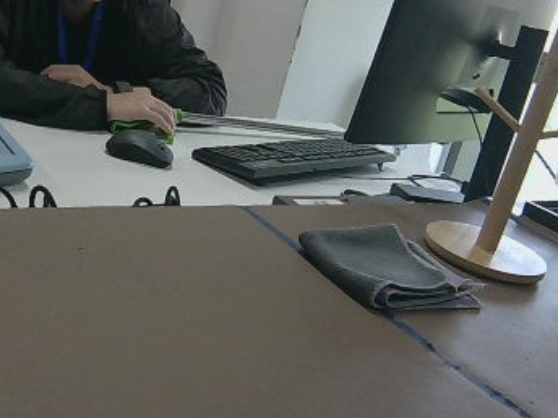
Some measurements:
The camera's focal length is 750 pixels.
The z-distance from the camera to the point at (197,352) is 48.7 centimeters.
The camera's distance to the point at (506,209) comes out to 78.6 centimeters.
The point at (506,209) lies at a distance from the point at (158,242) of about 36.8 centimeters.
